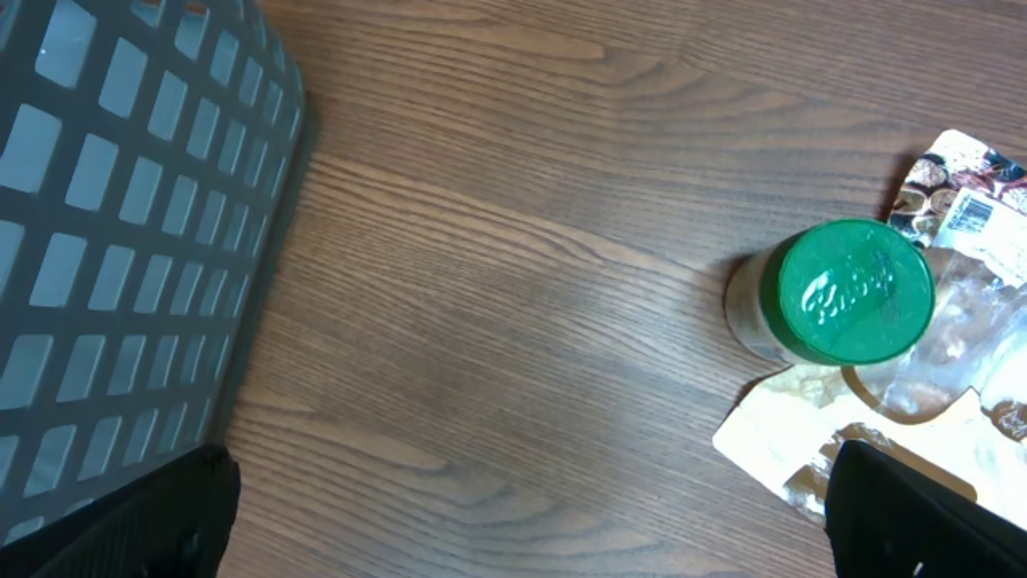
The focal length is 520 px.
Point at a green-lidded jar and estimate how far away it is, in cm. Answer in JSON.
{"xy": [828, 302], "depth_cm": 22.5}
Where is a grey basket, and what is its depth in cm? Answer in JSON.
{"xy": [151, 85], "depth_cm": 19.8}
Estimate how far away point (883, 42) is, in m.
0.320
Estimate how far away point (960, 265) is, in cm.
30.0
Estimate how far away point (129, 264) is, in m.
0.207
